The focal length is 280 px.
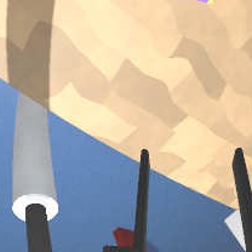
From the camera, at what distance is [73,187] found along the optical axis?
61.54 inches

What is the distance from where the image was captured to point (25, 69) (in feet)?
1.210

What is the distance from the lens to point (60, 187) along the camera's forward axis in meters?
1.535

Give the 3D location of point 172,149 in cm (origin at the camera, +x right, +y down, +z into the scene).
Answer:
(9.1, 4.7, 54.3)

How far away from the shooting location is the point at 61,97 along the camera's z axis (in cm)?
41.0

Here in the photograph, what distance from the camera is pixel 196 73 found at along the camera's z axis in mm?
451

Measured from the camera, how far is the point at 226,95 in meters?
0.499

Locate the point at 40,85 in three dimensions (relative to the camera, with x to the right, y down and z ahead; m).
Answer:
(-0.125, -0.055, 0.389)

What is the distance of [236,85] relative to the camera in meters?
0.493

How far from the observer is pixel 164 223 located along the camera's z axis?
208.6 centimetres

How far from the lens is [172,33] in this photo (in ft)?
1.296
